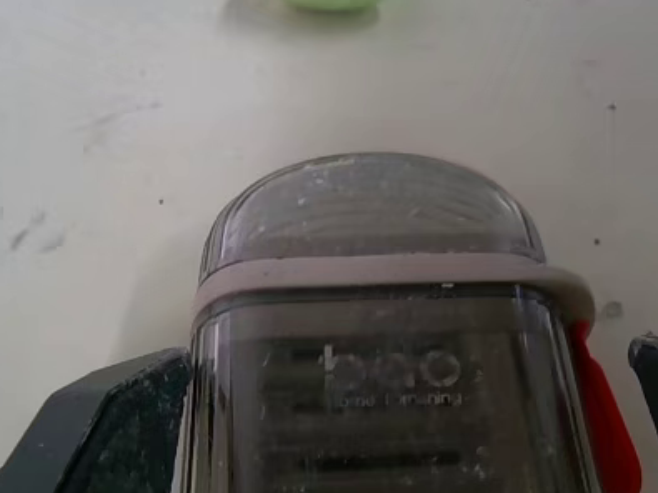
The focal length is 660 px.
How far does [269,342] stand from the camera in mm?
105

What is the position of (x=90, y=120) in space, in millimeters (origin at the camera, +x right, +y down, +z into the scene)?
(-65, -34, 187)

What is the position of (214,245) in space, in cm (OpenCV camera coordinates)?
(-2.1, 0.0, 12.3)

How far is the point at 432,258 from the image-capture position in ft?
0.374

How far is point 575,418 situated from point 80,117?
0.153 metres

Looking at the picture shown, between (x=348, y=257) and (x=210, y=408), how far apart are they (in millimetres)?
35

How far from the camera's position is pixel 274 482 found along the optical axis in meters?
0.091

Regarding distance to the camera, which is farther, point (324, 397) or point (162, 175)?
point (162, 175)

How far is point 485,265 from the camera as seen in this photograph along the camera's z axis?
11.3 cm

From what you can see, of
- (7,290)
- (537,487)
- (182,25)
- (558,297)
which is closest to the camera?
(537,487)

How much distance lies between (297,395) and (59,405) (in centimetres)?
3.6

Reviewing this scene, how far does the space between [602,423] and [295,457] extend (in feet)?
0.181

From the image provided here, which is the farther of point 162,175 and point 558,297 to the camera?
point 162,175

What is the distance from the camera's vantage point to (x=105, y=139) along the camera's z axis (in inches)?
7.19

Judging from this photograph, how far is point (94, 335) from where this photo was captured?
0.475 ft

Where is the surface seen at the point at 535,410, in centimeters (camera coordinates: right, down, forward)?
(3.2, 2.5, 9.8)

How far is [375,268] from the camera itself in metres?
0.112

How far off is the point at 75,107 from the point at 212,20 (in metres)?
0.054

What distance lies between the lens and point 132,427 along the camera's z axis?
80mm

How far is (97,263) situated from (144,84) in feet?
0.216

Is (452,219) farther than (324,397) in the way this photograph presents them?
Yes

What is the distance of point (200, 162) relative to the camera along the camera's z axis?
6.95 inches

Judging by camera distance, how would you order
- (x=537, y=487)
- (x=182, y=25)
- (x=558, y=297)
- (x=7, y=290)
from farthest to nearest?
1. (x=182, y=25)
2. (x=7, y=290)
3. (x=558, y=297)
4. (x=537, y=487)
